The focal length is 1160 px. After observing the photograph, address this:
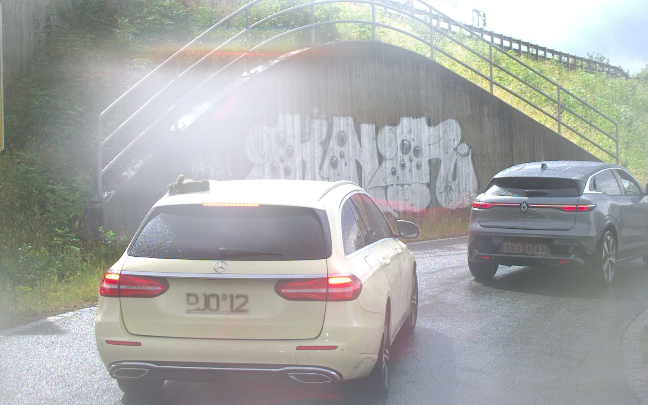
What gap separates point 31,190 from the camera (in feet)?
57.3

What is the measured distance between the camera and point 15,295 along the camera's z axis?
13.8 metres

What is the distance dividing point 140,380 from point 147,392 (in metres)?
0.36

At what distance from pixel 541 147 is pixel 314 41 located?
21.3ft

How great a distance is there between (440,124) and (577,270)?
34.5 ft

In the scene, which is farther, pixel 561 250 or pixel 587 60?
pixel 587 60

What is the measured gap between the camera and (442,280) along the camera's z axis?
592 inches

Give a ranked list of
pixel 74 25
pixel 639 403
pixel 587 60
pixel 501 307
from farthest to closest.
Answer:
pixel 587 60 > pixel 74 25 > pixel 501 307 > pixel 639 403

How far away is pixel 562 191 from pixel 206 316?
802 centimetres

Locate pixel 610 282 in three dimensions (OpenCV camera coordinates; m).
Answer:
(3.48, 1.02, 13.95)

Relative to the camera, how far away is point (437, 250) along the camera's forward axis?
18.5m

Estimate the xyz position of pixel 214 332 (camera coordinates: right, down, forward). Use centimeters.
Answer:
(-63, 79, 681)

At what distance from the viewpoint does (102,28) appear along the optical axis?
75.6 feet

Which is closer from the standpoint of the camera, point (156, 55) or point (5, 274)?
point (5, 274)

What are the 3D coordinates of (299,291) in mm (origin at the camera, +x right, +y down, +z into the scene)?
(-133, 546, 6793)

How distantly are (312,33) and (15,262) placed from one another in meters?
8.52

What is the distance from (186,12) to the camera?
72.0 feet

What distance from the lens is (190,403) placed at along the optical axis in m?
7.51

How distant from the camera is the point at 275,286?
22.1ft

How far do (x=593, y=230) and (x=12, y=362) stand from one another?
7.19 meters

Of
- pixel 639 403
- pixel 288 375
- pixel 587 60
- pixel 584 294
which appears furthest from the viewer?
pixel 587 60

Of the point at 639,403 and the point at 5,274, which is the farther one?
the point at 5,274

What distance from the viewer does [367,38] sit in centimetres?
2319
